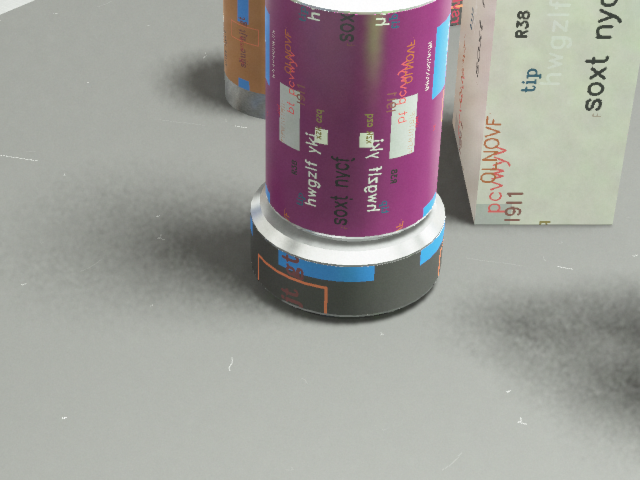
### Determine whether the surface at (634, 115) is located at a distance greater than 97 centimetres from the camera. True or false?
False.

### Determine whether the surface at (302, 223) is located at a distance greater than 130 centimetres from the camera. True or false?
False.

### Determine whether the surface at (514, 86) is located at a distance greater than 30 centimetres from the camera. True or false?
True.

### Determine whether the surface at (504, 107) is located at a distance greater than 100 centimetres from the camera. True or false?
False.

### Determine whether the surface at (152, 398) is located at a distance greater than 20 centimetres from the camera. True or false?
True.

